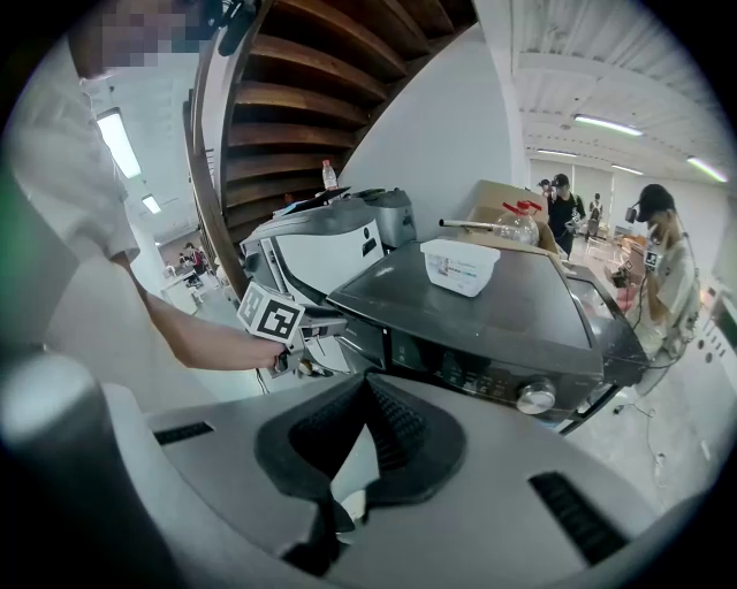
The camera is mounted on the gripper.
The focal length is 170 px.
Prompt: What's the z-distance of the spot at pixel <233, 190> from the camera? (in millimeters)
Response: 1094 millimeters

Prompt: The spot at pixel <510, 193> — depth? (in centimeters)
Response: 101.8 centimeters

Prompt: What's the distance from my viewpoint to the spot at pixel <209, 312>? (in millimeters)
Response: 2509 millimeters

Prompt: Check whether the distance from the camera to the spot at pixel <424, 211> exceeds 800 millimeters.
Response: Yes

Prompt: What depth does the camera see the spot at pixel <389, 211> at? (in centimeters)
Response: 114.4 centimeters

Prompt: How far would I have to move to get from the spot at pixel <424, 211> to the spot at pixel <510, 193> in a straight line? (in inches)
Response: 29.2 inches

